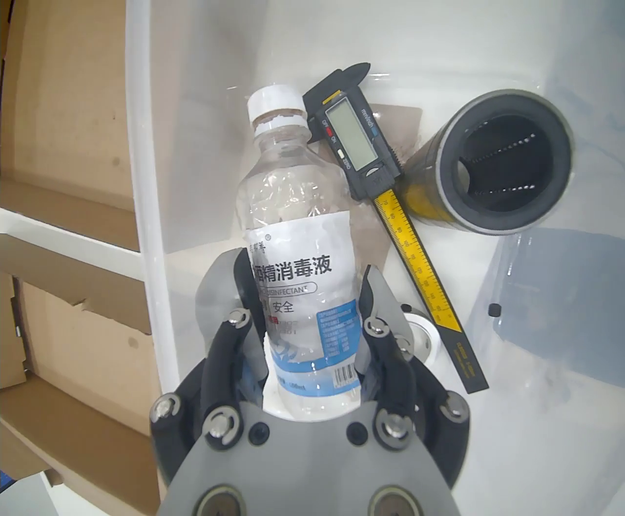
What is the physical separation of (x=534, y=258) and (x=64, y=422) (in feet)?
1.641

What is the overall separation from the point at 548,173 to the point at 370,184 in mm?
80

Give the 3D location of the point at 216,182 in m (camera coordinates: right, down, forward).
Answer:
(-0.054, -0.052, 0.138)

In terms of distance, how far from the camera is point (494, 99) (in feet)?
0.246

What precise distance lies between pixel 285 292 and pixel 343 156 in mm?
90

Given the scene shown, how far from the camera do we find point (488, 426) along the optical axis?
0.174m

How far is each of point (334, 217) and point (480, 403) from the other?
0.621 feet

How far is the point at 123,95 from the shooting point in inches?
7.03

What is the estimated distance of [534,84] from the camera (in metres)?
0.122

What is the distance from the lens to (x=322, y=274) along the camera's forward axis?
0.334 ft

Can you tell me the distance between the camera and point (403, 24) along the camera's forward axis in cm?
13.1

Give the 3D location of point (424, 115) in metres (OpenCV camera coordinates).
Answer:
(0.072, -0.094, 0.140)

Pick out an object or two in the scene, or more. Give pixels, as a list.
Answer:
- clear plastic bottle (293,195)

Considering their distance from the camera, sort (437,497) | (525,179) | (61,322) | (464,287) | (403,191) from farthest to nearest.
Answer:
(61,322)
(464,287)
(403,191)
(525,179)
(437,497)

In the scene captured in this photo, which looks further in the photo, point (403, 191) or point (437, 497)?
point (403, 191)

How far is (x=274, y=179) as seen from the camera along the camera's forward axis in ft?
0.315

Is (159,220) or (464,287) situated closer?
(159,220)

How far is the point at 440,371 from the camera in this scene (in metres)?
0.173
